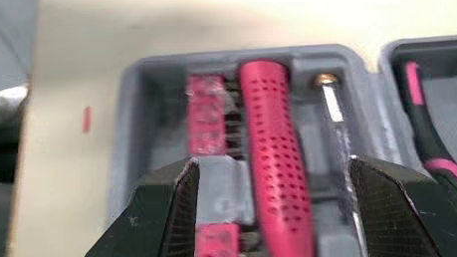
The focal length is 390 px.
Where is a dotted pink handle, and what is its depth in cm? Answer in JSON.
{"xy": [282, 192], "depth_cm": 15.6}
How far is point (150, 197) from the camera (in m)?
0.074
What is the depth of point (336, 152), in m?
0.170
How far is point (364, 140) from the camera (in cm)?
16.6
